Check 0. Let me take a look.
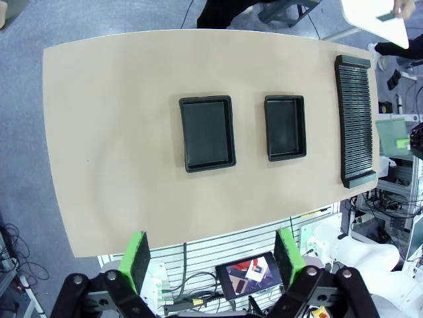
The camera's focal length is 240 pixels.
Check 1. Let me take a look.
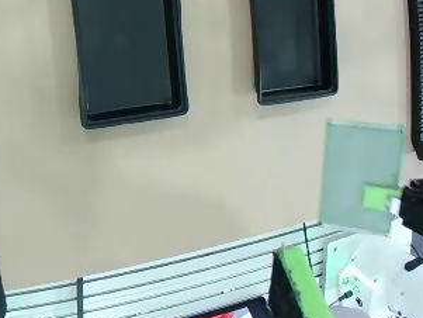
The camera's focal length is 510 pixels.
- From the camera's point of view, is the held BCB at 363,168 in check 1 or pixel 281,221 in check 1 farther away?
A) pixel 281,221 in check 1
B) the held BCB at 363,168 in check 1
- A) pixel 281,221 in check 1
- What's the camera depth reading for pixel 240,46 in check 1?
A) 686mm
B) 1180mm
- A) 686mm
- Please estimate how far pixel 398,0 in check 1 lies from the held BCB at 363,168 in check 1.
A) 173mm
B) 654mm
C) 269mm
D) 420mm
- D) 420mm
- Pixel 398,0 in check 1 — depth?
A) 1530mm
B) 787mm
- B) 787mm
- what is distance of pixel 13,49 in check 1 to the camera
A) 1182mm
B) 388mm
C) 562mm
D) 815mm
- C) 562mm
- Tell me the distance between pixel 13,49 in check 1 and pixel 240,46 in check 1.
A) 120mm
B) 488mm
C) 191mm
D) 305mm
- D) 305mm
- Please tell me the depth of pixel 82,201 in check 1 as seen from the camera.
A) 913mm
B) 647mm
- B) 647mm
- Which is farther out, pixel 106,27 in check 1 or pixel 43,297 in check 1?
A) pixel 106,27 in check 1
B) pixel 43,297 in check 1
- B) pixel 43,297 in check 1
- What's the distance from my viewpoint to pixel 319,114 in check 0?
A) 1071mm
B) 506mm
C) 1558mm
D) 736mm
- D) 736mm
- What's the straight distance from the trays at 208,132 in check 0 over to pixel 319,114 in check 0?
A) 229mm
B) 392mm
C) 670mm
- B) 392mm
